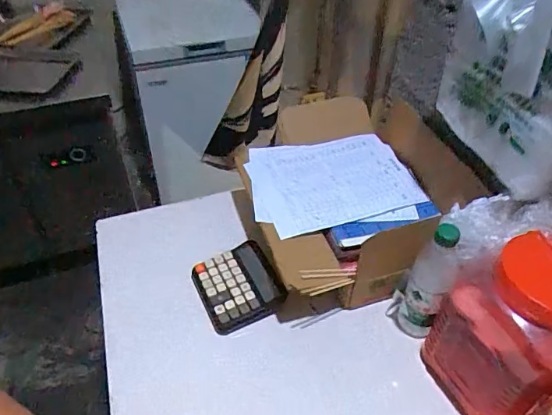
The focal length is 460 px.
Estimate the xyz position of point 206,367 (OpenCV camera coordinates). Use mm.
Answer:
(-113, 261, 746)

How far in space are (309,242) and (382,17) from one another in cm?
63.8

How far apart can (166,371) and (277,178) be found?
401mm

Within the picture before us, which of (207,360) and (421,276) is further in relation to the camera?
(207,360)

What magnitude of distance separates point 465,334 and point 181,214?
591 millimetres

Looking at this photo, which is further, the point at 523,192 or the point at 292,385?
the point at 292,385

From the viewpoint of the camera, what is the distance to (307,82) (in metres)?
1.700

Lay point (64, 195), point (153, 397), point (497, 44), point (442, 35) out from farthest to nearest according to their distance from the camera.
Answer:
1. point (64, 195)
2. point (442, 35)
3. point (153, 397)
4. point (497, 44)

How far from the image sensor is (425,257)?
2.256 ft

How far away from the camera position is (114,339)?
76.4 centimetres

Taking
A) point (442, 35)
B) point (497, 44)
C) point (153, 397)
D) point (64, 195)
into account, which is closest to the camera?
point (497, 44)

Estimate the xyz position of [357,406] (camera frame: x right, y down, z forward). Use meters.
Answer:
(0.120, 0.294, 0.677)

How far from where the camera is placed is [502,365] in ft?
1.889

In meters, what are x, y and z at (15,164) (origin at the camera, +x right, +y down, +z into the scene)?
(-0.748, -0.124, 1.320)

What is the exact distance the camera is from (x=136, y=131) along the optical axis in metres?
1.327

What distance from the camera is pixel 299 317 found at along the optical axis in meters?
0.768

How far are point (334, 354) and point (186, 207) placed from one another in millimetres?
444

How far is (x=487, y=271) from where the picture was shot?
60.8 centimetres

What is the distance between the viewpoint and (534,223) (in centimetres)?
61.6

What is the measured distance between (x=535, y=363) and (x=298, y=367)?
33.3 cm

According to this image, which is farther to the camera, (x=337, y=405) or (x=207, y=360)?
(x=207, y=360)

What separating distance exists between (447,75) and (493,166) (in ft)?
0.655

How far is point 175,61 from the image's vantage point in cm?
155.7
